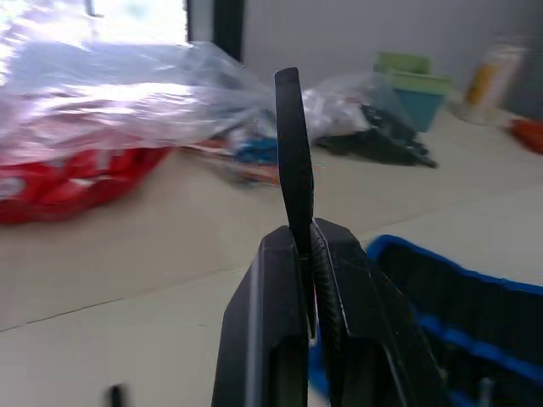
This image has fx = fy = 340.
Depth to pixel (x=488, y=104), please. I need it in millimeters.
Around 572 mm.
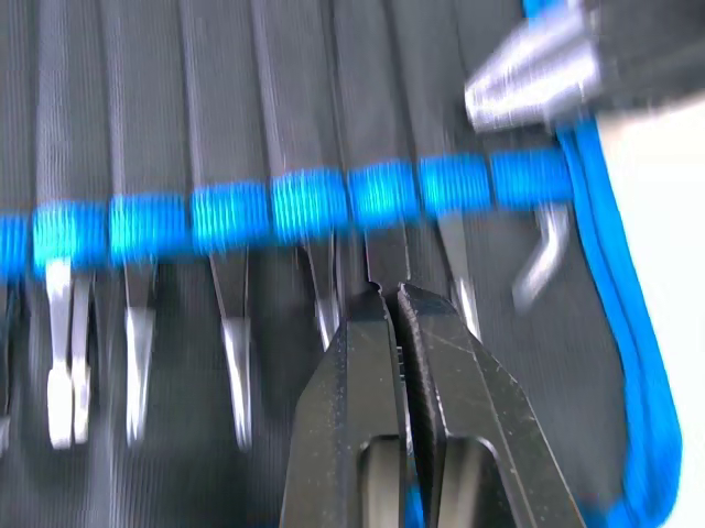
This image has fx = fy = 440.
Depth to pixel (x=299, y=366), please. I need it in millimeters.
Around 101 mm.
